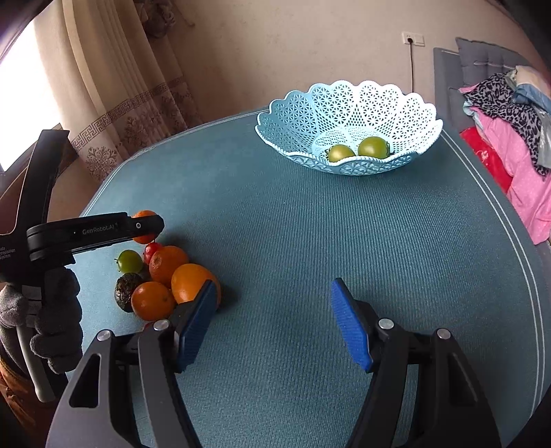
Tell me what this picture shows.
A robot arm holds a small orange fruit above a group of other fruits on a table, with a pale lattice basket holding two green fruits further back and black gripper fingers in the foreground.
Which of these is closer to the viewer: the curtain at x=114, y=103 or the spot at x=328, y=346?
The spot at x=328, y=346
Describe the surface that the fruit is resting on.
The fruit is on a dark blue-green tabletop.
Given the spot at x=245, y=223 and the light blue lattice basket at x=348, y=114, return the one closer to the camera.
The spot at x=245, y=223
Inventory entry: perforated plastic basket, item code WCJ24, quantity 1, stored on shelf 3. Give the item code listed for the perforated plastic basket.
The item code is WCJ24.
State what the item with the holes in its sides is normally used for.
Holding fruit or other small items
